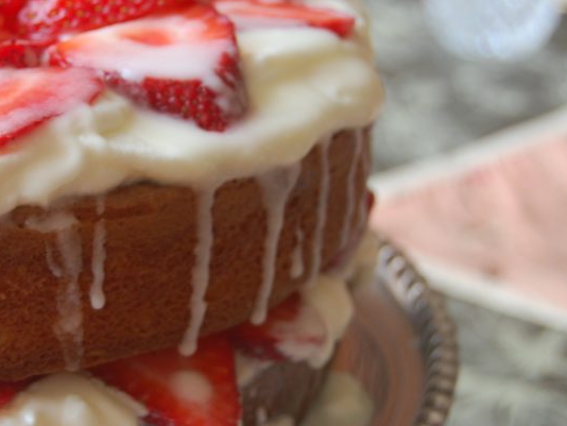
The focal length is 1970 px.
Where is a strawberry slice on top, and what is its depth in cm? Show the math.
Position in the image: (167, 64)
Opposite edges: (56, 45), (241, 81)
Apparent span = sqrt((241 - 56)**2 + (81 - 45)**2) = 188 px
Real span ~ 3.7 cm
Depth = focal length * real span / apparent span = 1970 * 3.7 / 188 = 38.8 cm
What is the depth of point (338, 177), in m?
0.414
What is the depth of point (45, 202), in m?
0.361
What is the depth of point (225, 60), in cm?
38.4
